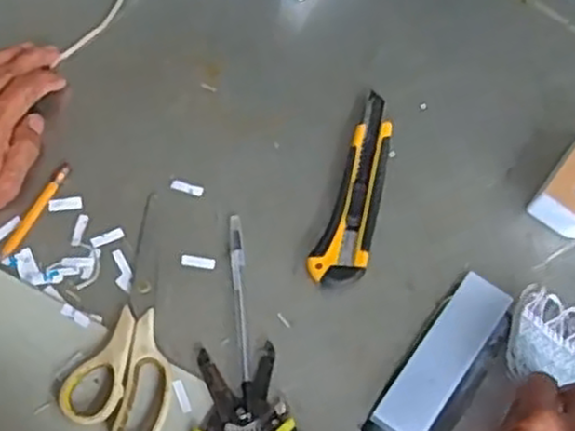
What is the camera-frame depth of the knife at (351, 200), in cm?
57.7
